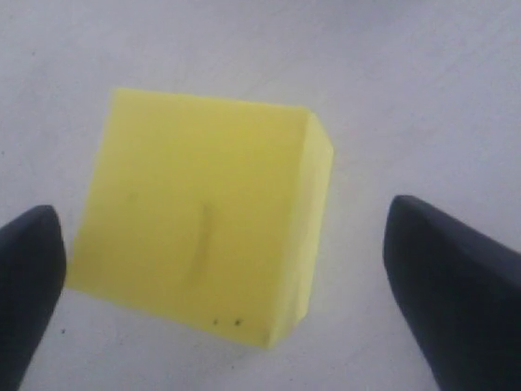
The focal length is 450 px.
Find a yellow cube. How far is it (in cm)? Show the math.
Location: (196, 177)
Endpoints: (180, 322), (229, 100)
Size in pixels = √((229 − 180)² + (322 − 100)²) = 227 px
Physical size ≈ 5.7 cm
Distance = focal length × physical size ÷ size in pixels = 450 × 5.7 ÷ 227 = 11.3 cm
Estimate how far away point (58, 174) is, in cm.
21.0
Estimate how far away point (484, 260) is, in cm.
9.4
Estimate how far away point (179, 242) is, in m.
0.115
